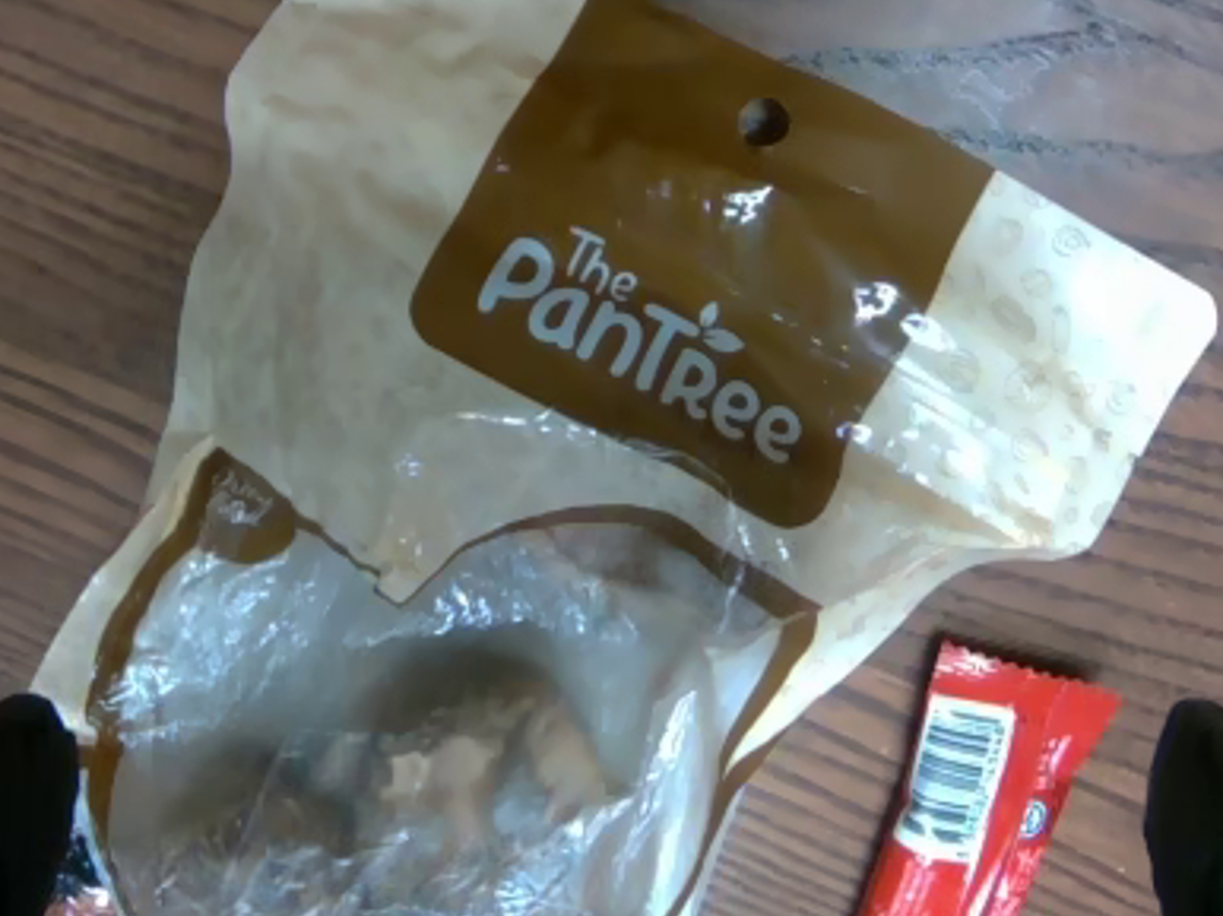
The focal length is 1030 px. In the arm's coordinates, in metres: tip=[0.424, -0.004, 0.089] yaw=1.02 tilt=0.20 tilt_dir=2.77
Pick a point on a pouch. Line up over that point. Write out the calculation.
Pouch: at (660, 359)
Spot straight below the gripper: (607, 500)
Gap right in the image ≈ 0.007 m
Gap up in the image ≈ 0.022 m
Image right, in the arm's axes = (cos(yaw), sin(yaw)) = (cos(1.02), sin(1.02)) = (0.523, 0.852)
Image up, in the arm's axes = (-sin(yaw), cos(yaw)) = (-0.852, 0.523)
Move = gap right × image right + gap up × image up = 0.007 × (0.523, 0.852) + 0.022 × (-0.852, 0.523) = (-0.015, 0.017) m
New position = tip + move = (0.424, -0.004) + (-0.015, 0.017) = (0.409, 0.013) m
Length of the move = √((-0.015)² + 0.017²) = 0.023 m
Lined up already (within 0.02 m)? 0.023 ≥ 0.02, so no
